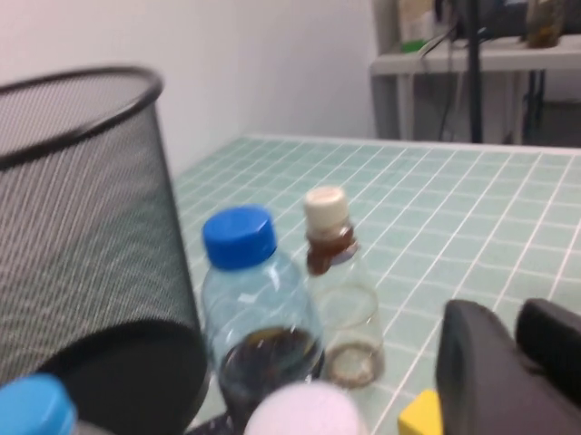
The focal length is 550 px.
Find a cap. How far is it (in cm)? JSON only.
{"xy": [239, 236], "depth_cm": 28.9}
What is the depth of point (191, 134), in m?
0.97
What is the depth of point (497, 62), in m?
1.19
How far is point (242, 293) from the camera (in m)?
0.31
